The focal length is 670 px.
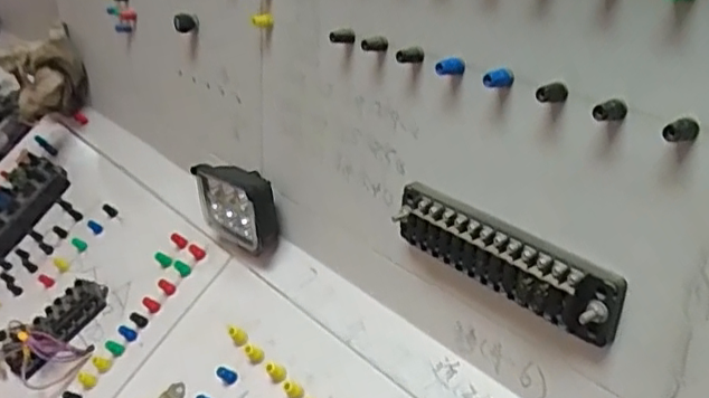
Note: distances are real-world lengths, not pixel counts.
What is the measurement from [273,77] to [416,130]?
22.9cm

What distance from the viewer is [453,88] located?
19.65 inches

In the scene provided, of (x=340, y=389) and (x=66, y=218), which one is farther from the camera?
(x=66, y=218)

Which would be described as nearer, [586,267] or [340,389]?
[586,267]

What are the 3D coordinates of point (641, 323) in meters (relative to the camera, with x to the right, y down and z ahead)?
(0.180, 0.078, 0.422)

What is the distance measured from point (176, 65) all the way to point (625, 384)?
0.62m

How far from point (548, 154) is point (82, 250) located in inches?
27.12

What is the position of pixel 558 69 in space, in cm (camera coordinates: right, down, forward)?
(13.1, -8.3, 43.2)

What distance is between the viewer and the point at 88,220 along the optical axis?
928mm

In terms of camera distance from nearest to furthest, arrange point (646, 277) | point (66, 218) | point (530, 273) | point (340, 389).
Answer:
point (646, 277) < point (530, 273) < point (340, 389) < point (66, 218)

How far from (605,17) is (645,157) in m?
0.09

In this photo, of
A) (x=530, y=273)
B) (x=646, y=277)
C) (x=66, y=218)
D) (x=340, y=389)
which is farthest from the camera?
(x=66, y=218)

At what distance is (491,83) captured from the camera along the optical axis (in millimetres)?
455

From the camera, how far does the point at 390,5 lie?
535 mm

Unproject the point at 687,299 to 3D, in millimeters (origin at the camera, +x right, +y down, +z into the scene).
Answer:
(194, 58, 392)

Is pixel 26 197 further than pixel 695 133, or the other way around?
pixel 26 197

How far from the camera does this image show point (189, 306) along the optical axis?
76.1 cm

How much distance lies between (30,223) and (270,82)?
0.51 metres

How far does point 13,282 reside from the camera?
94.2 centimetres

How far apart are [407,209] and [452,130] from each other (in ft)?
0.26

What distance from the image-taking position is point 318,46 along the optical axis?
60.1 cm

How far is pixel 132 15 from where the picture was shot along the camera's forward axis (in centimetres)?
88.1

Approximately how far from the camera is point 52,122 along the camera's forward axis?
1.12 metres
